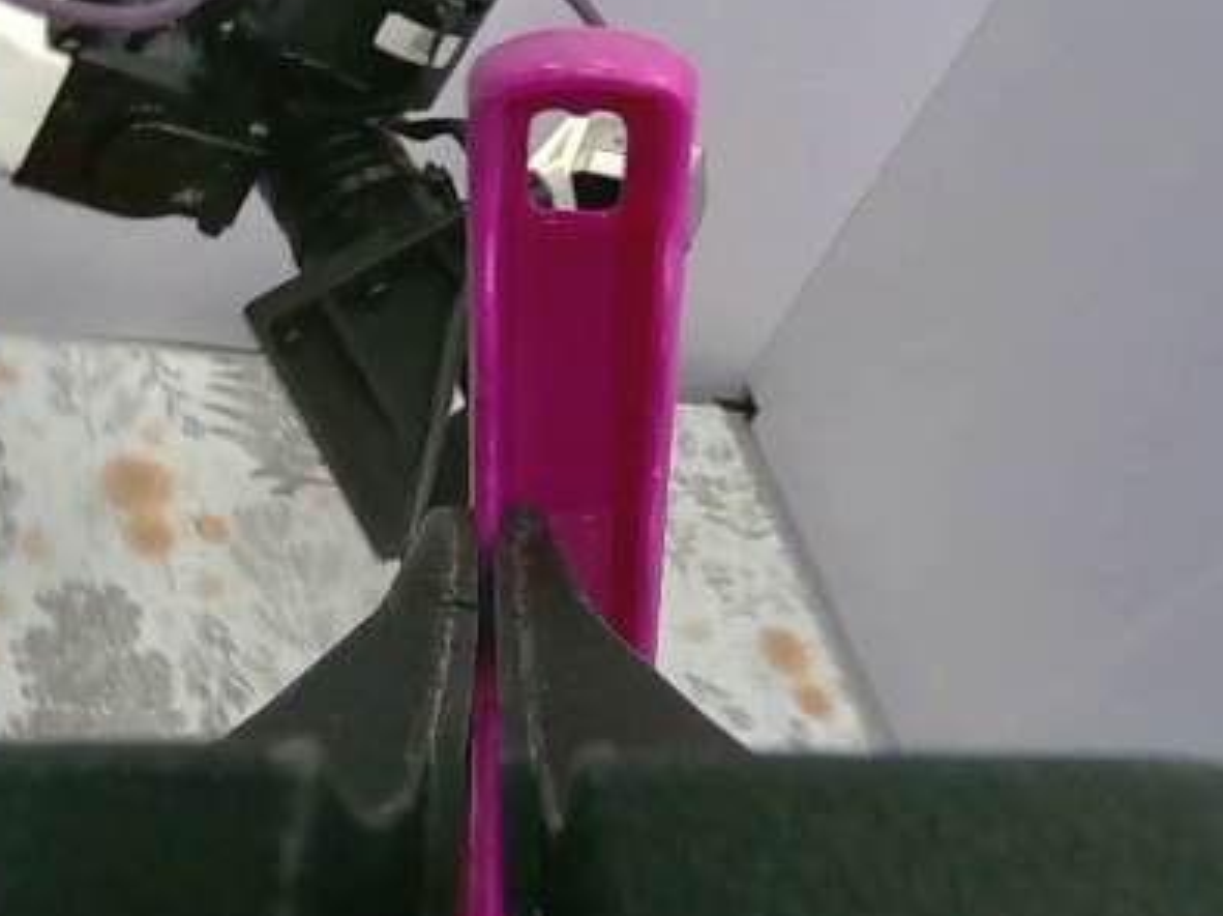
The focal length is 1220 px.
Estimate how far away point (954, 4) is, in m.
0.829
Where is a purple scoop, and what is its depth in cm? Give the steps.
Position in the image: (575, 290)
Opposite edges: (473, 334), (675, 346)
Apparent size = √((675 - 473)² + (346 - 334)²) = 202 px
Real size ≈ 2.1 cm
Depth = focal length · real size / apparent size = 1220 · 2.1 / 202 = 12.7 cm
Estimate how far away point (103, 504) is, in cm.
74.2
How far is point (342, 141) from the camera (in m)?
0.418
